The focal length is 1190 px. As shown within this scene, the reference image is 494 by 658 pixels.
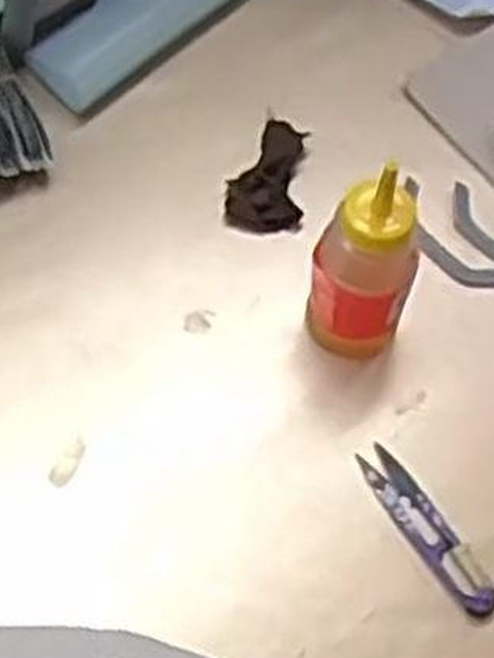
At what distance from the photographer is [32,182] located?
0.691m

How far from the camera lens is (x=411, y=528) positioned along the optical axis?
0.610 metres

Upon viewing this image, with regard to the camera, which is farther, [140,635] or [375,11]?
[375,11]

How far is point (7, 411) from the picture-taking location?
62.6cm

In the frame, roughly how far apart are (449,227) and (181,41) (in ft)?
0.684

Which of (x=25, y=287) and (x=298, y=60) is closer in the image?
(x=25, y=287)

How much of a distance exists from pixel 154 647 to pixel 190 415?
0.125 metres

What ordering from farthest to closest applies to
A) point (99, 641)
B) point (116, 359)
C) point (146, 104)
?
1. point (146, 104)
2. point (116, 359)
3. point (99, 641)

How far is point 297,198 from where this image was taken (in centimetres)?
69.8

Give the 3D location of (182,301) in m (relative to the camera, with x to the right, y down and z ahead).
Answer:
(-0.036, -0.015, 0.662)

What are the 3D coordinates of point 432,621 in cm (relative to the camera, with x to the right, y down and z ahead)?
(9.1, 14.4, 59.0)

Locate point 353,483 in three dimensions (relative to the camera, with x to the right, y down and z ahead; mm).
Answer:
(55, 80, 620)

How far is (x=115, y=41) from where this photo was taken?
73.6 cm

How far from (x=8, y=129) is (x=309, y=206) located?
178 mm

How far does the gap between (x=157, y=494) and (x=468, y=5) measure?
1.261ft

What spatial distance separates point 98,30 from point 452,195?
0.788ft

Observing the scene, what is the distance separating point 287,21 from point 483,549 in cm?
35.3

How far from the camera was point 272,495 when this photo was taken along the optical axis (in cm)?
61.6

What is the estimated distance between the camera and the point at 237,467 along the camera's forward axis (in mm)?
622

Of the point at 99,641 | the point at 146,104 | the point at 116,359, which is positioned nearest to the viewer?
the point at 99,641

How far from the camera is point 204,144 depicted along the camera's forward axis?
2.339 ft

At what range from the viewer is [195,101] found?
72.4 centimetres

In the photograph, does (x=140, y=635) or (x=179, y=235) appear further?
(x=179, y=235)
